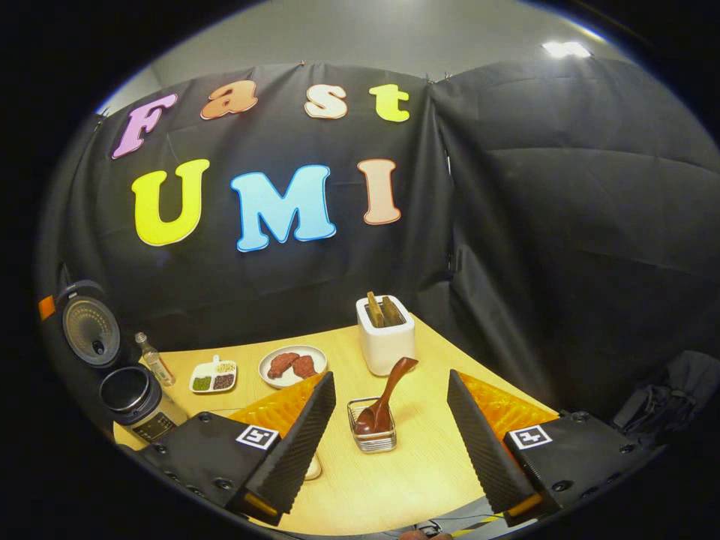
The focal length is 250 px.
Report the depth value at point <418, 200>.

Looks like 40.7 inches.

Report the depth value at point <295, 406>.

Looks like 3.8 inches.

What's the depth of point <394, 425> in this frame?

Its depth is about 12.8 inches.

